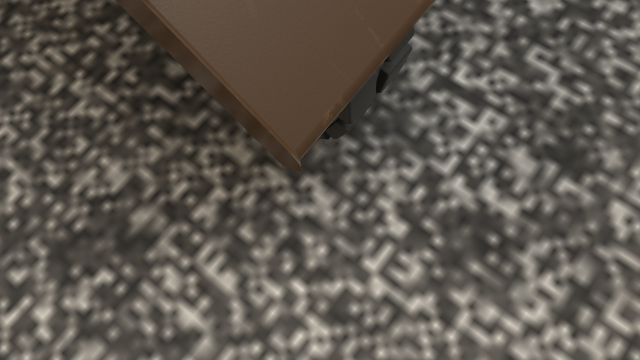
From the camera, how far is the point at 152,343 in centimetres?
18.7

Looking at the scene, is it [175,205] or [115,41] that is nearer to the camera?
[175,205]

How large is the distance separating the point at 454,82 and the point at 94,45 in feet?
0.596

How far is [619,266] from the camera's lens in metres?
0.185

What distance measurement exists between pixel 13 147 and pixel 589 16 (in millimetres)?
283

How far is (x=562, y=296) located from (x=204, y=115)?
0.172m

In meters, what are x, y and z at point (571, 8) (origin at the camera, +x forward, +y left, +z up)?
(0.230, -0.123, 0.084)

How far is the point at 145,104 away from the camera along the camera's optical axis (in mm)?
227

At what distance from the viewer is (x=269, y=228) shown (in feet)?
0.657

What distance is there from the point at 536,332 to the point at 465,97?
0.342 ft

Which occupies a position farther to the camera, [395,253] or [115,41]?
[115,41]

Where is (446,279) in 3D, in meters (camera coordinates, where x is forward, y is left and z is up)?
(0.188, -0.050, -0.040)

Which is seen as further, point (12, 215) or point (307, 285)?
point (12, 215)

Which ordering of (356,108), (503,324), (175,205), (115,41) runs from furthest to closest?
1. (115,41)
2. (175,205)
3. (503,324)
4. (356,108)

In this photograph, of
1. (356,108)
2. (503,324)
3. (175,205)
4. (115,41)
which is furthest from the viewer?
(115,41)

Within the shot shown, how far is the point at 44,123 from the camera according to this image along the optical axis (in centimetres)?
22.7

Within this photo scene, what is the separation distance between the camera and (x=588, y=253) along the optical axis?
187 mm

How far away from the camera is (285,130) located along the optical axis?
107mm

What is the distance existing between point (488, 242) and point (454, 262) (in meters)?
0.017

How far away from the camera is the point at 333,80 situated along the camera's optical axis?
11.2cm

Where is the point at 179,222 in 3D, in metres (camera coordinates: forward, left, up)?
(0.204, 0.061, -0.018)

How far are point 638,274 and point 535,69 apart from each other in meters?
0.098

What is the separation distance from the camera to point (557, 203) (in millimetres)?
195
